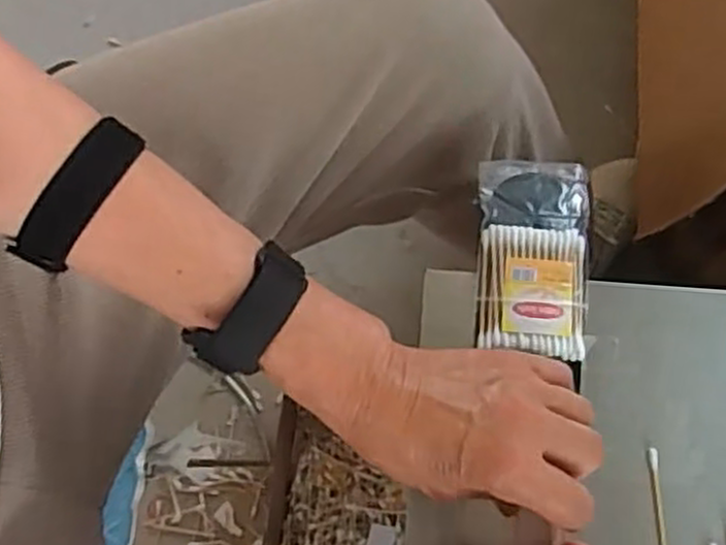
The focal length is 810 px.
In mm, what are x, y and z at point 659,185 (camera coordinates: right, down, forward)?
(303, -88, 802)

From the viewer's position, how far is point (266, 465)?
90.7 centimetres

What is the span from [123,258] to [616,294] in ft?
0.903

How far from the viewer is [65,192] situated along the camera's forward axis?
1.081 ft

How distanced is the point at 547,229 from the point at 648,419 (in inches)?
4.81

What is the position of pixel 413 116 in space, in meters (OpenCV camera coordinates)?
(0.032, -0.093, 0.483)

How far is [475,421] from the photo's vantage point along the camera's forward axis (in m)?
0.370

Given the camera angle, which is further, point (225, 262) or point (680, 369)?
point (680, 369)

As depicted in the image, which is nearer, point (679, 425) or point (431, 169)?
point (679, 425)

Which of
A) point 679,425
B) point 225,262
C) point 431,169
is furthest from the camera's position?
point 431,169

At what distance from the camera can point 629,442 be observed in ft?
1.452

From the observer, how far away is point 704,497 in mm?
434

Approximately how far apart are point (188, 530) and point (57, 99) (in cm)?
68.1

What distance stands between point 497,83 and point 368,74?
101mm

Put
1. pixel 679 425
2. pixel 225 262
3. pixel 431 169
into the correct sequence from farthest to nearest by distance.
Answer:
1. pixel 431 169
2. pixel 679 425
3. pixel 225 262

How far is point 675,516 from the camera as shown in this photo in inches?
16.99

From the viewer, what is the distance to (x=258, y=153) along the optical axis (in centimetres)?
45.9

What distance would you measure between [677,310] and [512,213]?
110 millimetres

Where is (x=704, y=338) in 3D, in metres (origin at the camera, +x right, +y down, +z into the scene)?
(0.197, 0.038, 0.451)

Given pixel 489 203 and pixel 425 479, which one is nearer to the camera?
pixel 425 479

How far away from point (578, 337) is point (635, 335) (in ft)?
0.116

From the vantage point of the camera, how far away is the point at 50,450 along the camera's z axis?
0.426 m

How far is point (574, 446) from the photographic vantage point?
1.273 feet
